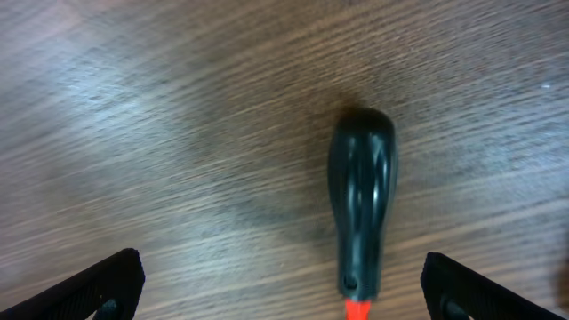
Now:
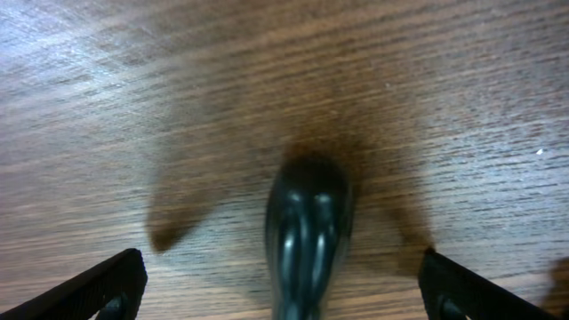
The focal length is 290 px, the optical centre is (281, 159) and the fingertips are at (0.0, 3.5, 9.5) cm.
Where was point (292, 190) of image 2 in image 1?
[349, 137]
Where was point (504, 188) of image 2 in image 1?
[522, 122]
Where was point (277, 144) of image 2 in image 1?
[330, 108]
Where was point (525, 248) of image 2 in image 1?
[550, 174]
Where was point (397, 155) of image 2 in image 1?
[427, 104]
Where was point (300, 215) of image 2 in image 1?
[358, 156]
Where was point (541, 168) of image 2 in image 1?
[551, 99]
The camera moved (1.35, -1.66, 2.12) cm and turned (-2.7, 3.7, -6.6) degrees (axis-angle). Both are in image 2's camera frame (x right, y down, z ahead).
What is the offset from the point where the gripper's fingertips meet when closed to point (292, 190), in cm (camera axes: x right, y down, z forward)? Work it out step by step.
Match in image 1: (349, 137)
Lens distortion: small
Without the rotation = (349, 137) rotated by (2.7, -3.7, 6.6) degrees = (333, 130)
Shift in y = 130 - 190 = -60 px
Pixels from centre = 130 - 159 = -29 px
Depth = (focal length * move down - pixels from centre * move ahead) / shift = (290 * (-1.66) - (-29) * 2.12) / (-60) = (-481.4 - (-61.48)) / (-60) = -419.92 / (-60) = 7.0 cm
Right of the camera = (x - centre x) * depth / focal length = (292 - 281) * 7.0 / 290 = 0.3 cm
Down from the camera = (y - centre y) * depth / focal length = (190 - 159) * 7.0 / 290 = 0.7 cm
Offset = (right, down, depth) - fingertips = (0.3, 0.7, 7.0) - (0.0, 3.5, 9.5) = (0.3, -2.8, -2.5) cm
Between the fingers? no
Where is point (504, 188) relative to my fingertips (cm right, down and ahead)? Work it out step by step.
Match in image 1: (522, 122)
Lens distortion: small
Without the rotation = (522, 122) rotated by (2.7, -3.7, 6.6) degrees = (496, 136)
Shift in y = 136 - 188 = -52 px
Pixels from centre = 136 - 159 = -23 px
Depth = (focal length * move down - pixels from centre * move ahead) / shift = (290 * (-1.66) - (-23) * 2.12) / (-52) = (-481.4 - (-48.76)) / (-52) = -432.64 / (-52) = 8.3 cm
Right of the camera = (x - centre x) * depth / focal length = (504 - 281) * 8.3 / 290 = 6.4 cm
Down from the camera = (y - centre y) * depth / focal length = (188 - 159) * 8.3 / 290 = 0.8 cm
Offset = (right, down, depth) - fingertips = (6.4, 0.8, 8.3) - (0.0, 3.5, 9.5) = (6.4, -2.7, -1.2) cm
Between the fingers? no
